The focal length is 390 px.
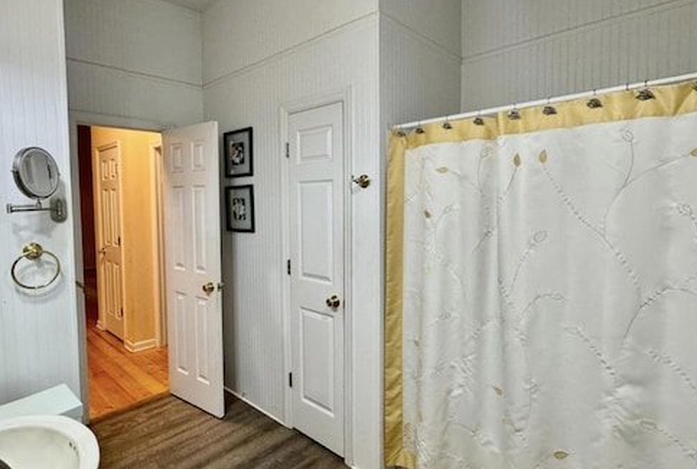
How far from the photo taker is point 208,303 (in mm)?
2524

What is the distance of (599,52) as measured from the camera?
219 centimetres

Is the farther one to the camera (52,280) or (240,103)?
(240,103)

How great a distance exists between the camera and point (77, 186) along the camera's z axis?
190 cm

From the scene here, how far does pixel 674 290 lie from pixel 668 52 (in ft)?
4.38

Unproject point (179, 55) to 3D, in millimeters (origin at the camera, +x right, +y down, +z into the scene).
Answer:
(-1226, -1292, 2707)

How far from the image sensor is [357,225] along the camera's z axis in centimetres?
205

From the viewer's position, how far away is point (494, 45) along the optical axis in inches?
97.8

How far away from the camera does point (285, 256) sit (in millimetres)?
2403

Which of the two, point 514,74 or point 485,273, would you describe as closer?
point 485,273

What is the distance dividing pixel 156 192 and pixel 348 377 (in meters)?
2.43

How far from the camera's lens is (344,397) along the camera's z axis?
7.10 ft

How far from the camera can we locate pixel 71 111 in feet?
7.14

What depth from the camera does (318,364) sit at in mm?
2298

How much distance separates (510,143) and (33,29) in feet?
6.43

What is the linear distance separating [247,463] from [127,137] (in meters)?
2.95

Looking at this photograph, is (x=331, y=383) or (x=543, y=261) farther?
(x=331, y=383)

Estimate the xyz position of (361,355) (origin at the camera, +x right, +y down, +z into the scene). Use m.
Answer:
(0.06, 0.63, 2.09)

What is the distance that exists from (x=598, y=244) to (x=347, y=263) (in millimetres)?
1085

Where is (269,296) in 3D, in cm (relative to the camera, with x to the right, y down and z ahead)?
(-53, 40, 253)

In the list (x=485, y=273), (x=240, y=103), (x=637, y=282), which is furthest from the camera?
(x=240, y=103)

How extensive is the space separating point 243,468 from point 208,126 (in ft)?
6.53

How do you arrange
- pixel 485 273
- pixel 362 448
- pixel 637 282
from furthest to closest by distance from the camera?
pixel 362 448
pixel 485 273
pixel 637 282
